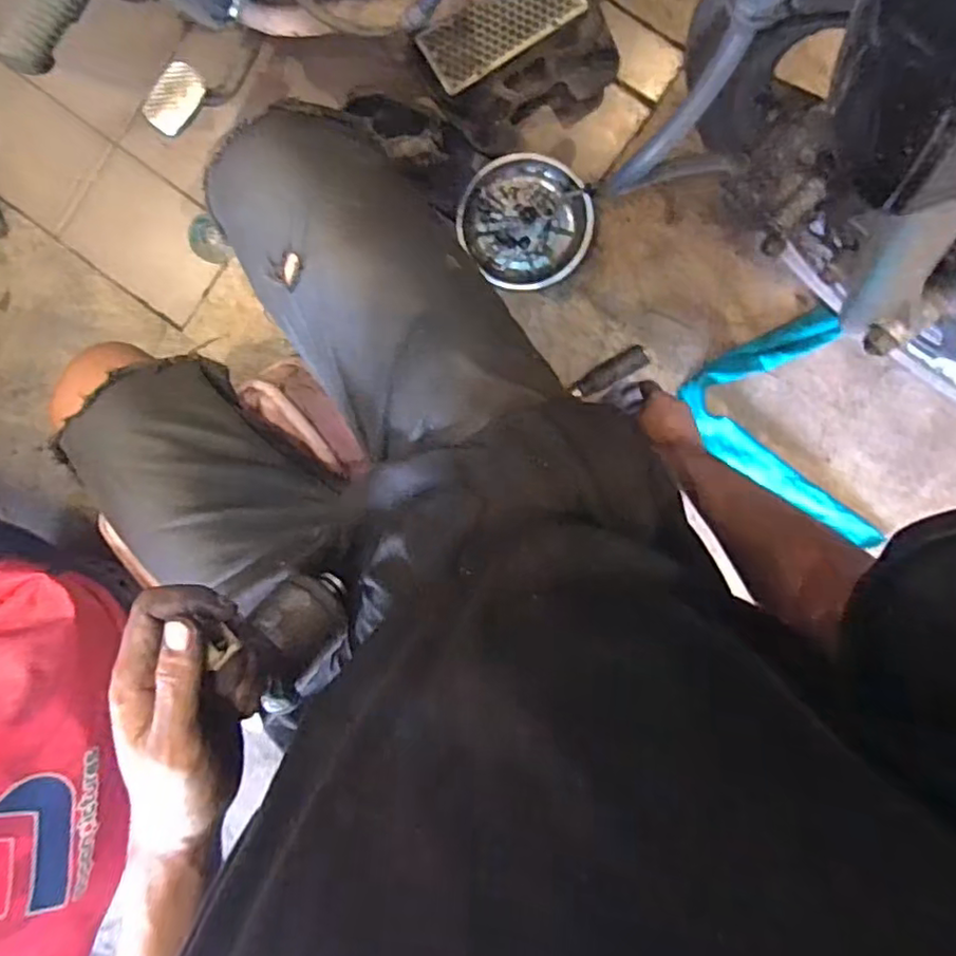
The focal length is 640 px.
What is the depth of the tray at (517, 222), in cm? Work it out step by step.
Endpoints: (455, 222), (596, 222)
Real span ~ 16.3 cm
Span in pixels = 596 - 455 = 141 px
Depth = focal length * real span / span in pixels = 640 * 16.3 / 141 = 74.0 cm
